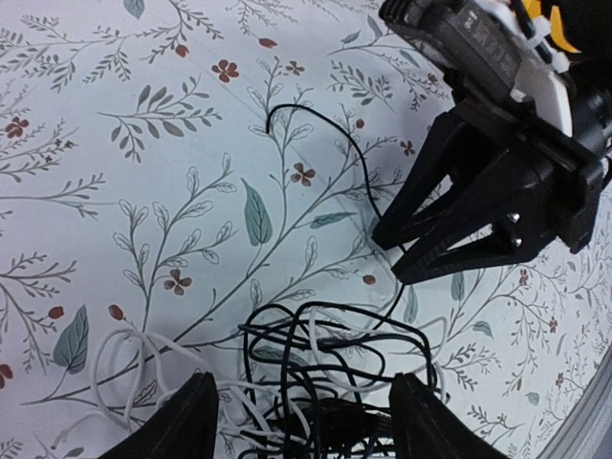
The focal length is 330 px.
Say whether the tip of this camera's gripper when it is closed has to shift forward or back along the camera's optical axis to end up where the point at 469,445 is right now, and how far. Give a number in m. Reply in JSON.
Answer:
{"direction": "back", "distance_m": 0.039}

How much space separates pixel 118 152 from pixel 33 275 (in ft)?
0.25

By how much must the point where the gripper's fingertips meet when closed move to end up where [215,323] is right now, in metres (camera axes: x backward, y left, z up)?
(-0.051, 0.041, 0.006)

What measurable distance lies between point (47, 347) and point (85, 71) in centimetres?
15.0

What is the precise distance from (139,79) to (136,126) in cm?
3.2

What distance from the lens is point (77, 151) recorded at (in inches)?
5.39

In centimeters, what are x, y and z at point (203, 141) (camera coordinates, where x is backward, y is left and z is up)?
(-16.3, 5.3, 4.4)

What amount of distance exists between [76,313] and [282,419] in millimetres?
111

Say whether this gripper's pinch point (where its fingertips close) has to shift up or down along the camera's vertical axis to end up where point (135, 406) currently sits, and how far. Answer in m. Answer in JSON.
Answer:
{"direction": "down", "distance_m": 0.032}

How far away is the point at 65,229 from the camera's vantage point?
12.8 cm

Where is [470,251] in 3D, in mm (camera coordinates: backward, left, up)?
(-155, -88, -14)

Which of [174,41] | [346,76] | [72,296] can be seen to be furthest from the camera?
[346,76]

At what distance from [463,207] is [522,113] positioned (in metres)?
0.06

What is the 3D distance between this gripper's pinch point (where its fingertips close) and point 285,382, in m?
0.05

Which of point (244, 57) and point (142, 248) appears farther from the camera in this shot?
point (244, 57)

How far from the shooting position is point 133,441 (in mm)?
55

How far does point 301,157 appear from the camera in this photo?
181mm

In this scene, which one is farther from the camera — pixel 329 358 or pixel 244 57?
pixel 244 57

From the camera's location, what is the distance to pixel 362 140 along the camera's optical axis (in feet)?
0.66

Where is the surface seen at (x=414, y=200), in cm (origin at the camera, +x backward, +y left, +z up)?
(-15.9, -5.7, 1.3)

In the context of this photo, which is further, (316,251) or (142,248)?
(316,251)

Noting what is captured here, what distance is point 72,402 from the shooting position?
0.361 ft

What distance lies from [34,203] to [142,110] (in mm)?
75

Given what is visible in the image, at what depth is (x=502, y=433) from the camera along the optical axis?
0.19 meters

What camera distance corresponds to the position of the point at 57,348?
0.374 ft

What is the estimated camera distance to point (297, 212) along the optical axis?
172 millimetres

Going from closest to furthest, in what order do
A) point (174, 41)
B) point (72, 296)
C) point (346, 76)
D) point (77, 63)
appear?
point (72, 296) → point (77, 63) → point (174, 41) → point (346, 76)
